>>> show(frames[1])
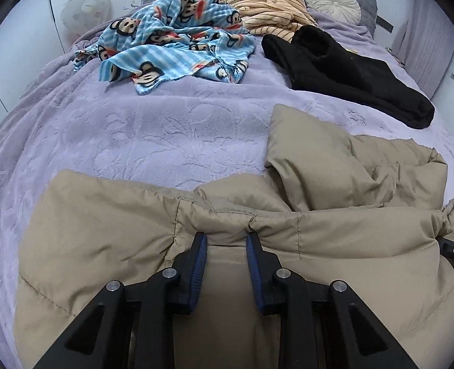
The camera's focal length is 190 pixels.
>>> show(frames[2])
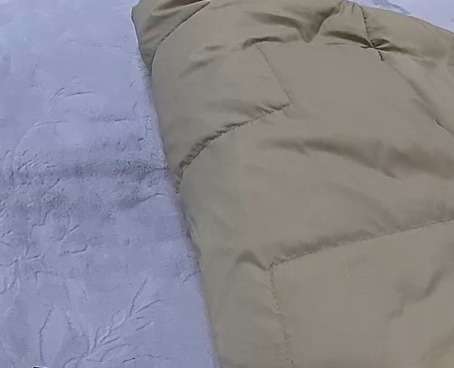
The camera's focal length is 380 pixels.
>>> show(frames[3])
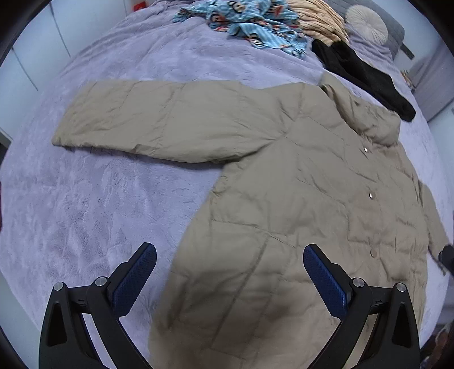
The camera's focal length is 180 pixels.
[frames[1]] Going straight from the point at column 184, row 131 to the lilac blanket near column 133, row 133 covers 2.3 inches.
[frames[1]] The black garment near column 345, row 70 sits 9.3 inches from the camera.
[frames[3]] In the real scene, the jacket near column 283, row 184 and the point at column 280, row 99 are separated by 5.6 inches, point to point.
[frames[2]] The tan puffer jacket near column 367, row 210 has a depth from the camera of 6.3 inches.
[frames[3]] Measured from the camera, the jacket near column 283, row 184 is 7.5 inches away.
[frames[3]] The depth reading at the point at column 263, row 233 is 6.7 inches.
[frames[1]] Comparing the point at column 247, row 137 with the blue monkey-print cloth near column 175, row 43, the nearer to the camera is the point at column 247, row 137.
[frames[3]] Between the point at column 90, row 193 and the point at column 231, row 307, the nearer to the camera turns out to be the point at column 231, row 307.
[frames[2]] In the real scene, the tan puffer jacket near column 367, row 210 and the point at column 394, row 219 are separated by 0.5 inches, point to point.
